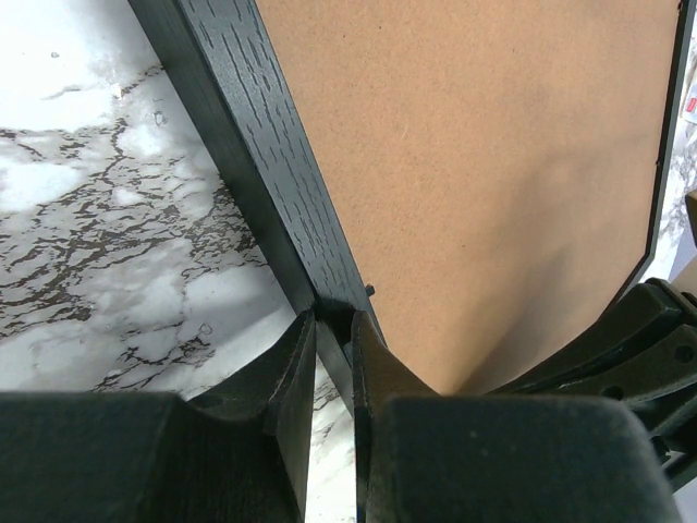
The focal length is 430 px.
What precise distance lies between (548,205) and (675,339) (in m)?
0.096

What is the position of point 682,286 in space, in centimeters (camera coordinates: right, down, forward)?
(16.2, 0.9, 20.7)

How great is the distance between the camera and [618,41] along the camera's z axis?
256mm

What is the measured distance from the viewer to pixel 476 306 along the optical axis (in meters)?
0.220

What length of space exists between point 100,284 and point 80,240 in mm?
13

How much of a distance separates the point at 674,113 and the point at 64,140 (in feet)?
1.472

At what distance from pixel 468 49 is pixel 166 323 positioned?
149mm

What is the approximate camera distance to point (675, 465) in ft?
0.638

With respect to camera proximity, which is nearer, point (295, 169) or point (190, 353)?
point (295, 169)

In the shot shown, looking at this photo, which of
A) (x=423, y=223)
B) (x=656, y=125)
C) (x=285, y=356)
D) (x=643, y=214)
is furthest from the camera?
(x=643, y=214)

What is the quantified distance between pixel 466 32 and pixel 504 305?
0.144 meters

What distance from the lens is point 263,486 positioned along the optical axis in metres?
0.062

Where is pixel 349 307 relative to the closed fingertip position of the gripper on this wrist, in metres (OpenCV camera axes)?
(0.006, -0.005, 0.000)

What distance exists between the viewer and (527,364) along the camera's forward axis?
0.963 feet

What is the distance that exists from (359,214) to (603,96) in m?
0.209

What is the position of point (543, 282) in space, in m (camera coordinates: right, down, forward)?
(0.122, 0.010, 0.270)

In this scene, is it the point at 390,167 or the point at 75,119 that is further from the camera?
the point at 390,167

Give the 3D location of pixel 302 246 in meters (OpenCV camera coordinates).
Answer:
(-0.015, -0.006, 0.127)

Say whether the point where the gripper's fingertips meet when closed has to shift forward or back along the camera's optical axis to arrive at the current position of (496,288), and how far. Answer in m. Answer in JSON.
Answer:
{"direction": "forward", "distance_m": 0.080}

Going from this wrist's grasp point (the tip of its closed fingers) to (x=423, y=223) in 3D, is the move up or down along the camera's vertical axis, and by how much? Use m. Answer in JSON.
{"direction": "up", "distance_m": 0.036}

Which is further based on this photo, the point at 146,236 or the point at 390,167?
the point at 390,167

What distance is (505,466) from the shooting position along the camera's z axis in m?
0.030

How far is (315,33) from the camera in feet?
0.396

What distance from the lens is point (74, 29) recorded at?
0.314 ft

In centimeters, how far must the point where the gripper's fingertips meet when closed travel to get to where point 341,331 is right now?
0.5

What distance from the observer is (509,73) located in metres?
0.188

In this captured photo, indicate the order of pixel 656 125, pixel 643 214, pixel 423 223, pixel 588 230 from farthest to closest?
1. pixel 643 214
2. pixel 656 125
3. pixel 588 230
4. pixel 423 223
